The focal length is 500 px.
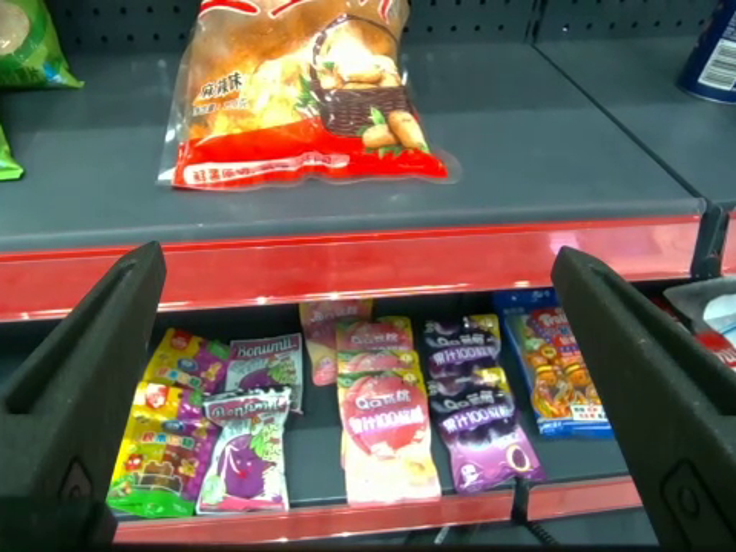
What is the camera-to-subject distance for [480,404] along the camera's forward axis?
688 millimetres

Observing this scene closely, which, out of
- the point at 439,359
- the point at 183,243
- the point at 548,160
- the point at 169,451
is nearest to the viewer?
the point at 183,243

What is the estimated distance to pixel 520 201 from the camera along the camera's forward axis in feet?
1.080

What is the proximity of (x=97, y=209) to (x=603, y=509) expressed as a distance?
26.76 inches

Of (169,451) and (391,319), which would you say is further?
(391,319)

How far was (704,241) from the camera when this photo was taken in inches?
13.63

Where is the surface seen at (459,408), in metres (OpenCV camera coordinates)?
(0.117, 0.175, 0.681)

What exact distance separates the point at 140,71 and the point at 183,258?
271mm

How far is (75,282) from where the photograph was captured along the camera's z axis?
27.7cm

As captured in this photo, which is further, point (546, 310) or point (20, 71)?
point (546, 310)

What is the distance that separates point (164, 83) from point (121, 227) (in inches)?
8.38

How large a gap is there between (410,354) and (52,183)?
507 mm

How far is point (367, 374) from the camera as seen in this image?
67.5 centimetres

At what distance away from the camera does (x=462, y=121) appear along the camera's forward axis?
16.12 inches

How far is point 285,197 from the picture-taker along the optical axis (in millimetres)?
315

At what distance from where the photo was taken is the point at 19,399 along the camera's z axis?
0.074 m

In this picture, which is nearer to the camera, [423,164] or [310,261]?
[310,261]

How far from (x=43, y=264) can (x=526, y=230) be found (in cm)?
28.3

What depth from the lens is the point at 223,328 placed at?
0.748m

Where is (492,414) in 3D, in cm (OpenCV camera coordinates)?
(16.0, 18.1, 67.6)

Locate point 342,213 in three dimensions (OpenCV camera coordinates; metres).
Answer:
(-0.016, -0.037, 0.306)

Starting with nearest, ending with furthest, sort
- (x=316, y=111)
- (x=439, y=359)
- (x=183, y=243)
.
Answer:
(x=183, y=243) < (x=316, y=111) < (x=439, y=359)

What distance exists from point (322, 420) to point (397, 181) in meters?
0.424
